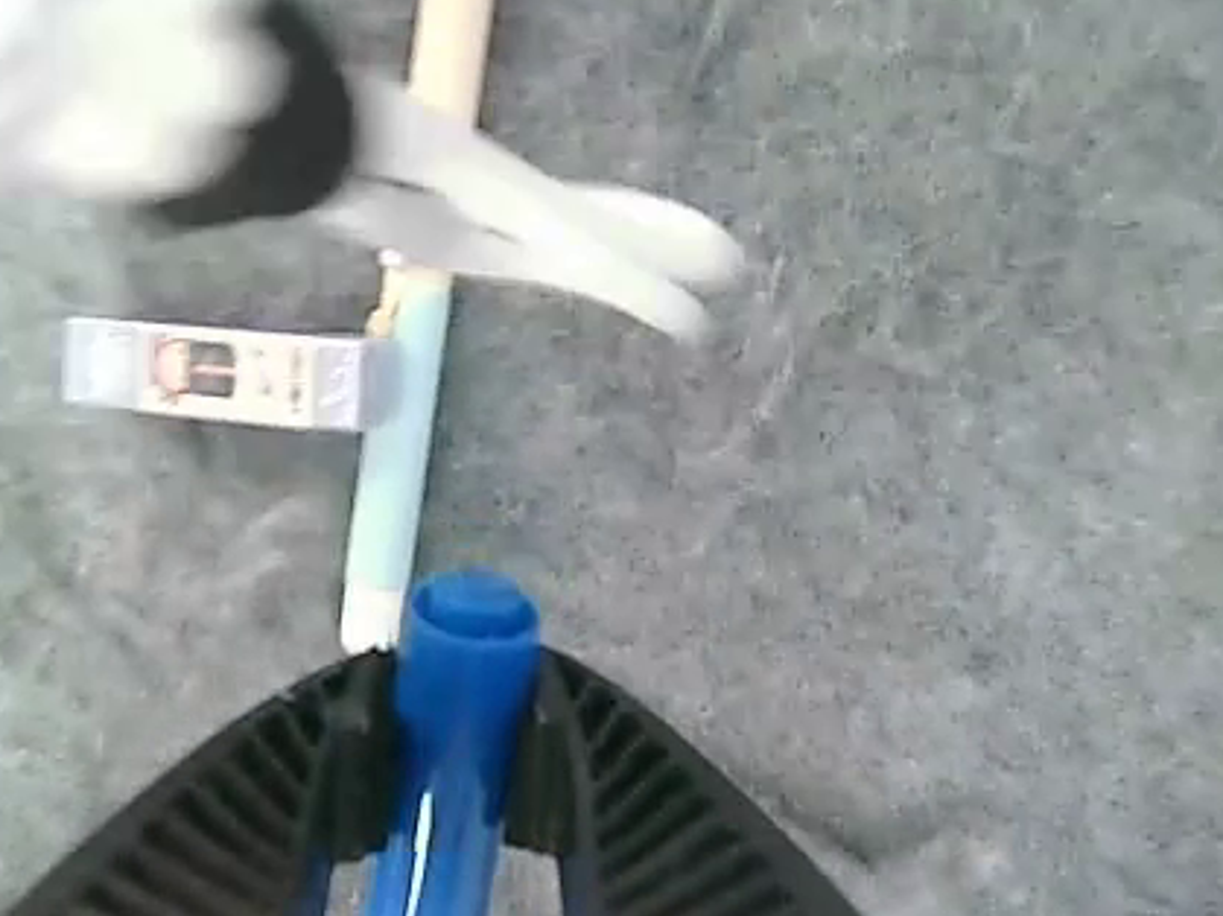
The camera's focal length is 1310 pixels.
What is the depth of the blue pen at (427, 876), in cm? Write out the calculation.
Physical span ~ 1.2 cm
Edges: (376, 869), (491, 885)
Span in pixels = sqrt((491 - 376)**2 + (885 - 869)**2) = 116 px
Depth = focal length * physical span / span in pixels = 1310 * 1.2 / 116 = 13.6 cm
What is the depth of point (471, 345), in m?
0.250
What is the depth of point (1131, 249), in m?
0.235
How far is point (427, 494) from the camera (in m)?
0.257
